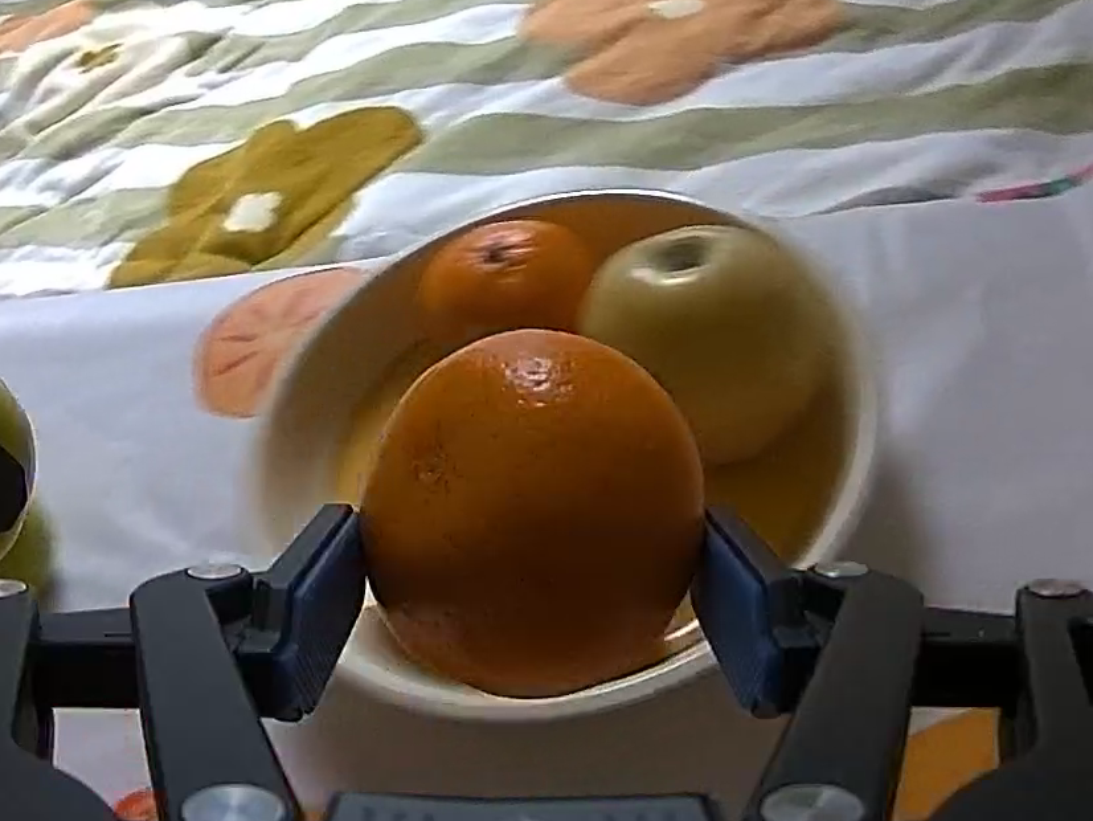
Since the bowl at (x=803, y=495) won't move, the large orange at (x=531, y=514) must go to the right in the image to meet it.
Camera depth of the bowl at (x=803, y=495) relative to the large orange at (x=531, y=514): farther.
